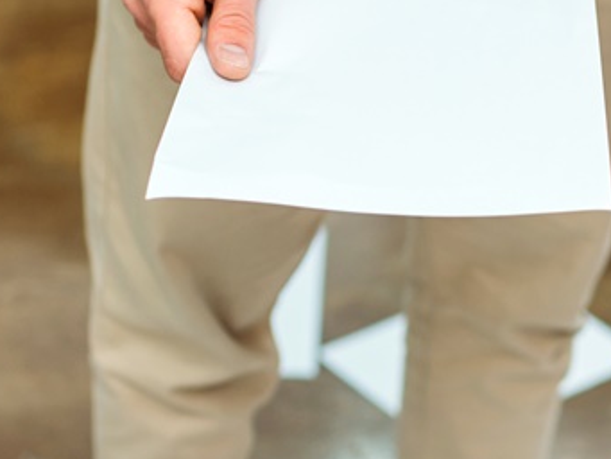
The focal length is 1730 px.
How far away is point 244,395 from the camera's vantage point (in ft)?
4.00

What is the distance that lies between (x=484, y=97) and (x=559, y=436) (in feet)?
3.12

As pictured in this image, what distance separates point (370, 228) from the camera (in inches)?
82.4

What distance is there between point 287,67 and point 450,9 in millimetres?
99

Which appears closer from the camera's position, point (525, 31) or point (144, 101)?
point (525, 31)

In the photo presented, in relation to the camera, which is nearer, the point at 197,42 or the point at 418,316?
the point at 197,42

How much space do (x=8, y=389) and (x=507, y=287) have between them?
0.76m

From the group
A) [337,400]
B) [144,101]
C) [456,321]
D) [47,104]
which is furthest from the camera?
[47,104]

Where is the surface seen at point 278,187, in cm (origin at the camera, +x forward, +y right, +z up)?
(81, -1, 2)

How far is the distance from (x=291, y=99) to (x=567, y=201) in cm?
14

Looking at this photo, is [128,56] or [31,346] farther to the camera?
[31,346]

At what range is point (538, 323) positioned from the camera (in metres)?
1.25

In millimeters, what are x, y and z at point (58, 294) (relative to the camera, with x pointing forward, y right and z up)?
(1970, -277, -73)

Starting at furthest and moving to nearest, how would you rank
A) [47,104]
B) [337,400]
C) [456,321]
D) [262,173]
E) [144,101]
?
[47,104]
[337,400]
[456,321]
[144,101]
[262,173]

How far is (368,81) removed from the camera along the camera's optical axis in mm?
863

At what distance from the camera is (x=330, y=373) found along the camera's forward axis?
1.84 meters

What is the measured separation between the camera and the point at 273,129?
2.72 feet

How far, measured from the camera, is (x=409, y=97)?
0.86 meters

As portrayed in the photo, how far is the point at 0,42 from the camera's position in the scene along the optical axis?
2.49 m

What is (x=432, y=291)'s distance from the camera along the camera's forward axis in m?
1.27

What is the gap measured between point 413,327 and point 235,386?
0.57 ft

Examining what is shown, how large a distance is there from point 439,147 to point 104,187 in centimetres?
36

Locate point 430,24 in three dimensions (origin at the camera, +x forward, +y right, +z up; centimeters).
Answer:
(89, 7, 11)
